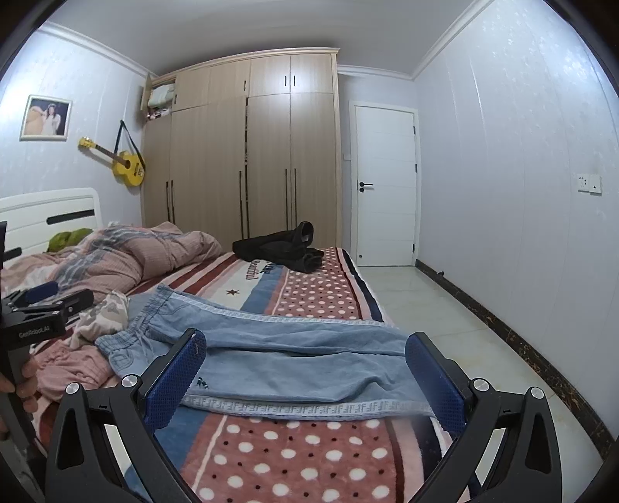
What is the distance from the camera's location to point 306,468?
8.51 inches

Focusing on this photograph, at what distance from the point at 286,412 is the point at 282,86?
2.415 meters

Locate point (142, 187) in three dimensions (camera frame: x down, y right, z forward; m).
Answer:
(-0.847, -1.780, 2.093)

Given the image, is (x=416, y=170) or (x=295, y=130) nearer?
(x=295, y=130)

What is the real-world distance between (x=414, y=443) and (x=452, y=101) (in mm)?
2480

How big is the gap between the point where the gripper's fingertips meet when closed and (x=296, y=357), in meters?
0.320

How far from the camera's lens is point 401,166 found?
2487 mm

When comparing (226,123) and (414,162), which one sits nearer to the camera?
(226,123)

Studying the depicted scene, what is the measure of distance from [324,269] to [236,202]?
1.405m

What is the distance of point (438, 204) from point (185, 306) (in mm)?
2448

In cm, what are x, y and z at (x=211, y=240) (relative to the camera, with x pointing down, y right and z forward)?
(-13.0, -51.5, 126.8)

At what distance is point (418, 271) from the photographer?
262.4 cm

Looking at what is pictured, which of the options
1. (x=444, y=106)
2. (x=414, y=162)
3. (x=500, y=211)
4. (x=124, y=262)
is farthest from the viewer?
(x=414, y=162)

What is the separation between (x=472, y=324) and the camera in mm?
1386

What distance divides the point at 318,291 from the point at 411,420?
0.569 meters

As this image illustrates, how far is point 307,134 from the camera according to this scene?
6.341 feet

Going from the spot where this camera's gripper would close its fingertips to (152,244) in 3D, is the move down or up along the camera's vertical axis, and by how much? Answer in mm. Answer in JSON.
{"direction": "up", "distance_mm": 131}

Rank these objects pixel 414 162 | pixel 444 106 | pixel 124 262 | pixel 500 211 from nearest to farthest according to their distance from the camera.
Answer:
pixel 124 262 < pixel 500 211 < pixel 444 106 < pixel 414 162

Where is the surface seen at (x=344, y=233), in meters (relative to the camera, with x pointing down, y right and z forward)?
(-0.354, 0.471, 2.739)

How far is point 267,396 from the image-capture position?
0.323 metres

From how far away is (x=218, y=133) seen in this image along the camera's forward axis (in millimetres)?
1932

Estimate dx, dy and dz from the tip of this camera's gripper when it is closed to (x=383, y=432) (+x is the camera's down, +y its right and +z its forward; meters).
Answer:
(0.198, 0.110, 0.129)

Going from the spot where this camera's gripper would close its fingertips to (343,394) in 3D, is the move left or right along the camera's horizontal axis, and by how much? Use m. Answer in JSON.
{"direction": "right", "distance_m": 0.060}

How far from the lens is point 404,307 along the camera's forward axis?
1.768 metres

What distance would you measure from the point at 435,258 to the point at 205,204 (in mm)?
2421

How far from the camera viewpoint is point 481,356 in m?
1.036

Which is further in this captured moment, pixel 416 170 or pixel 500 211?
pixel 416 170
